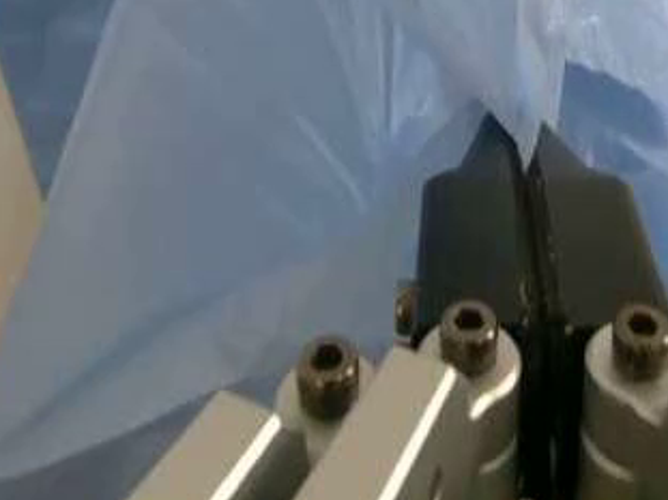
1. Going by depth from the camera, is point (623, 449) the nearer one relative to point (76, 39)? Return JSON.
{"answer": true}
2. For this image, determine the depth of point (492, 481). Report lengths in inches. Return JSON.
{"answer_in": 3.5}
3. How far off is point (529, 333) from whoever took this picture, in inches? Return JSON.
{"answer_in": 3.7}
